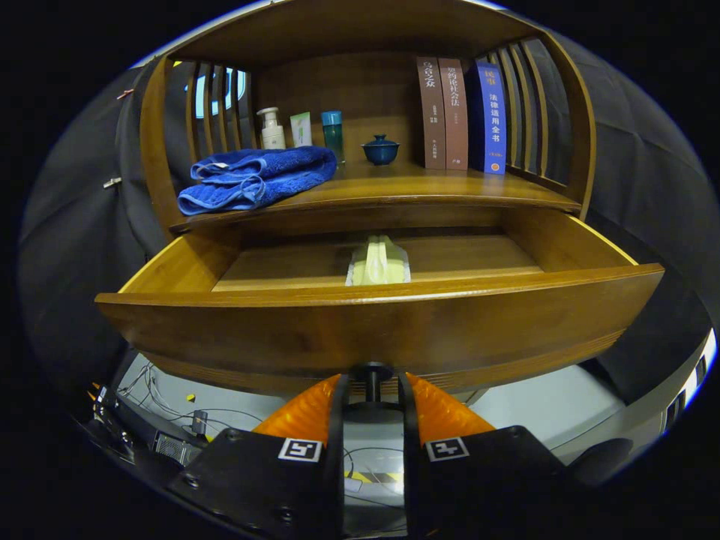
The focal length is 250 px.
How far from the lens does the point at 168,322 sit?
0.12m

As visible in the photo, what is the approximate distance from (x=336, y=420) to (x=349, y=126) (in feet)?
1.89

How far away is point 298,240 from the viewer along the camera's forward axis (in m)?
0.42

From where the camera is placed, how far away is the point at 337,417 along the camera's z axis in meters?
0.09

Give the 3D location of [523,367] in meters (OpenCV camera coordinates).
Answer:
(0.108, 0.074, 0.124)

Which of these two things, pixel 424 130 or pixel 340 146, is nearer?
pixel 424 130

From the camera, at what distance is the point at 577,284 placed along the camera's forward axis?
0.09 meters

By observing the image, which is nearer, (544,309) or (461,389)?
(544,309)

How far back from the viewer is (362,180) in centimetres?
30.1

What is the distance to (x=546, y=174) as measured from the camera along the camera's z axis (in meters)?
0.26

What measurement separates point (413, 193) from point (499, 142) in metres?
0.24

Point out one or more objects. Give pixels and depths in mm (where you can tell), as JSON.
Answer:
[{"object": "knob", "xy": [370, 372], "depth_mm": 124}, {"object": "pulled-out drawer", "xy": [377, 315], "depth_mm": 108}, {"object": "pale packet", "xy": [379, 265]}]

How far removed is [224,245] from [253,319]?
12.00 inches

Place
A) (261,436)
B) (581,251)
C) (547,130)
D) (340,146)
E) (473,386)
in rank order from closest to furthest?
(261,436) → (473,386) → (581,251) → (547,130) → (340,146)

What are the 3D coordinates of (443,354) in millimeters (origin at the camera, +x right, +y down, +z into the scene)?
(45, 53, 122)

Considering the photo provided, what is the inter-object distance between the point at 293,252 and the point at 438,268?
0.22m

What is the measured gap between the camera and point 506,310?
0.10m

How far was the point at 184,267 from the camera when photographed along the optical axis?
256mm
